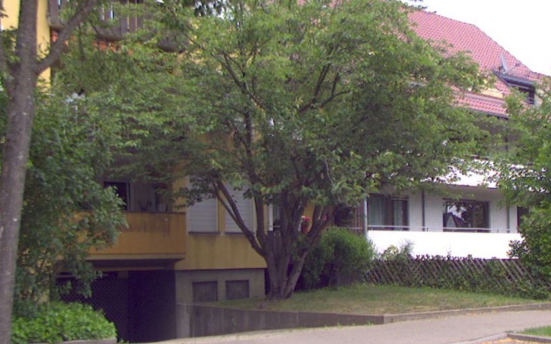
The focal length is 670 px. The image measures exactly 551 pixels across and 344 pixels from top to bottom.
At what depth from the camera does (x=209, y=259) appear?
717 inches

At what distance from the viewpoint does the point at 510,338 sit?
36.7 ft

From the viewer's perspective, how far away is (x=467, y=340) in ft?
35.0

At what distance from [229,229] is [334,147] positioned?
23.5 ft

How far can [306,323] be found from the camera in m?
13.7

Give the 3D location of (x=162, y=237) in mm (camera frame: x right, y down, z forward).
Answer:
(-2824, 1614, 16881)

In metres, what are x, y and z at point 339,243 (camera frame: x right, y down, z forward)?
(1.91, 2.06, 19.58)

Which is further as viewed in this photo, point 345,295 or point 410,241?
point 410,241

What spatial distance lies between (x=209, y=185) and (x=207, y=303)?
10.8 ft

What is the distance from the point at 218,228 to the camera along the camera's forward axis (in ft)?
60.7

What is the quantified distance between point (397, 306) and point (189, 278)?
634 centimetres

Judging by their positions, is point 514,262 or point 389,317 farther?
point 514,262

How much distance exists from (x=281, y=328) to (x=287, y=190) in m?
2.86

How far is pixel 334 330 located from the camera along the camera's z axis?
11.4 m

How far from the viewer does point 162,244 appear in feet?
55.3

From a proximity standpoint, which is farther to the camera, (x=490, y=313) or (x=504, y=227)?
(x=504, y=227)

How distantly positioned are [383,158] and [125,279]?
454 inches

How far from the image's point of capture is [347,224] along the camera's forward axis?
74.9ft

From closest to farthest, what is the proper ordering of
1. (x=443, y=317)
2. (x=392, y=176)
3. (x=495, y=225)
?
1. (x=392, y=176)
2. (x=443, y=317)
3. (x=495, y=225)

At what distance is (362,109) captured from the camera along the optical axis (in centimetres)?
1332

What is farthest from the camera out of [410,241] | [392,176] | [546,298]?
[410,241]

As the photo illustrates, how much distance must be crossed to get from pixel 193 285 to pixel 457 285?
7429mm

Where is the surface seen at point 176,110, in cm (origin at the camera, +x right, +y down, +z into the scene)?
(-209, -124, 1446)
